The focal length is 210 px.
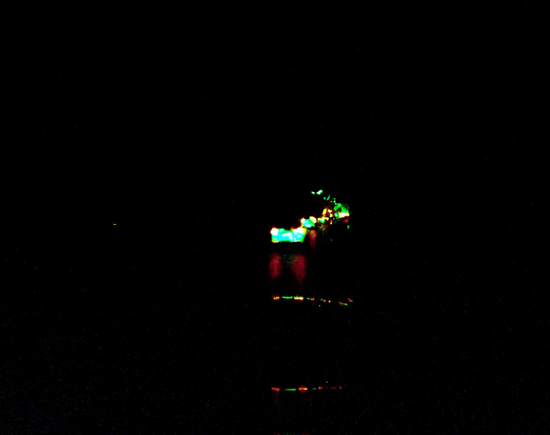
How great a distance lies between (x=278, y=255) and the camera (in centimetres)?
819

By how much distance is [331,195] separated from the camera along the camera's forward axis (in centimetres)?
5932

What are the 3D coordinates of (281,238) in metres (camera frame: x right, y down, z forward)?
(0.13, 1.04, 9.88)

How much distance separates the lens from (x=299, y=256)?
805 cm

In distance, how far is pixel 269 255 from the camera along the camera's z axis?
838 cm

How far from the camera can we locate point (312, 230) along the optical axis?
2485cm

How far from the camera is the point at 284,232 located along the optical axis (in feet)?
32.4

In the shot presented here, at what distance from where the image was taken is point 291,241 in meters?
9.75

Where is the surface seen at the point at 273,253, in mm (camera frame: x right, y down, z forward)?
(-248, 1681, 9436)

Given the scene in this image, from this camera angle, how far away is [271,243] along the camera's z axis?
390 inches

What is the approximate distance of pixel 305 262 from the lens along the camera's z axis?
23.1ft

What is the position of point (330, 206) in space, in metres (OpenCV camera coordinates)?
(14.94, -2.75, 59.54)

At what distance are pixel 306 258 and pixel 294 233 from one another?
232 cm

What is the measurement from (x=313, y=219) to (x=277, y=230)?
15.9 m
